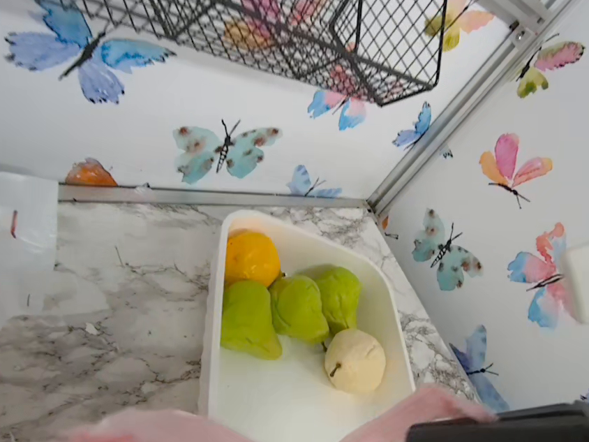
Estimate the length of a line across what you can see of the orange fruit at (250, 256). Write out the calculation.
Actual size: about 6.1 cm
Edge pixels: (226, 254), (280, 260)
Size in the image = sqrt((280 - 226)^2 + (260 - 254)^2) = 54 px
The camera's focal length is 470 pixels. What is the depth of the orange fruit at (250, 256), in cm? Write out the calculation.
Depth = focal length * actual size / size in the image = 470 * 6.1 / 54 = 53.1 cm
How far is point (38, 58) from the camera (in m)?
0.41
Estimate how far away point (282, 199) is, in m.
0.74
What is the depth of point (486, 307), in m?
0.81
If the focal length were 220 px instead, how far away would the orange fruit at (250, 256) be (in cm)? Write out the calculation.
Depth = focal length * actual size / size in the image = 220 * 6.1 / 54 = 24.9 cm
